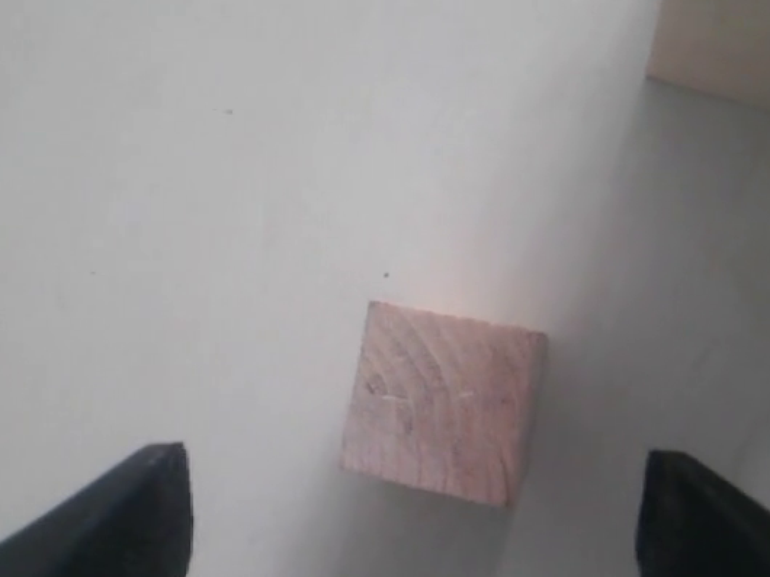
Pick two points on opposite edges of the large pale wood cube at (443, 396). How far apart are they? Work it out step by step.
Real span ≈ 3.7 cm
Endpoints: (427, 488), (458, 318)
Apparent span = √((458 − 427)² + (488 − 318)²) = 173 px
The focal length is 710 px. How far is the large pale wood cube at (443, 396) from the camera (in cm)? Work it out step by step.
Depth = focal length × real span ÷ apparent span = 710 × 3.7 ÷ 173 = 15.2 cm
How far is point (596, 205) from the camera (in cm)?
18.9
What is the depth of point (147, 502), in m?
0.101
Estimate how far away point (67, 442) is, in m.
0.217
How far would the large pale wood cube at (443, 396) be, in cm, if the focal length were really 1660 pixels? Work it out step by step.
Depth = focal length × real span ÷ apparent span = 1660 × 3.7 ÷ 173 = 35.5 cm
